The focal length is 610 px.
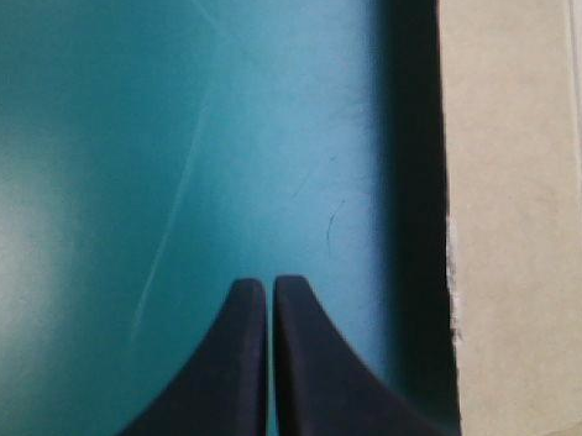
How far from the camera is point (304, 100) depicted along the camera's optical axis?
294 millimetres

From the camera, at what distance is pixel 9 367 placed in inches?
10.76

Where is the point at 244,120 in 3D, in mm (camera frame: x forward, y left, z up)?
(289, 22, 47)

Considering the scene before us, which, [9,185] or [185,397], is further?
[9,185]

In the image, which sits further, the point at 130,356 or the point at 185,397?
the point at 130,356

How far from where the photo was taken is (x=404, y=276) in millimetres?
299

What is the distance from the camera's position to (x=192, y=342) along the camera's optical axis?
28.5cm

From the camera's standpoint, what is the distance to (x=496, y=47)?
28.6cm

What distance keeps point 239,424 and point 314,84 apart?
0.240m

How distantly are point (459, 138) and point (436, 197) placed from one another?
37 millimetres

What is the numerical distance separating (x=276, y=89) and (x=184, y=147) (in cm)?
5.2

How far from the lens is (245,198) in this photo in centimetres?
28.9

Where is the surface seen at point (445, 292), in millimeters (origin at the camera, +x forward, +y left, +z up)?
(302, -74, -35)

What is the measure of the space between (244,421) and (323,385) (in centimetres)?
1.3

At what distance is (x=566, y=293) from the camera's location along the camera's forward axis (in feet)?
1.003

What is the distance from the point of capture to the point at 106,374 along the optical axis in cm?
27.9

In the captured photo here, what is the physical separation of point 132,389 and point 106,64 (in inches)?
5.89

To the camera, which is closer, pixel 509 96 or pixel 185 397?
pixel 185 397

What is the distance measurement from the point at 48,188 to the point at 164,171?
0.173 feet

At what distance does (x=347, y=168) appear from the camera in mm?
296

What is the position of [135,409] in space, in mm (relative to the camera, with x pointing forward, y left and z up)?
(281, 70, -85)
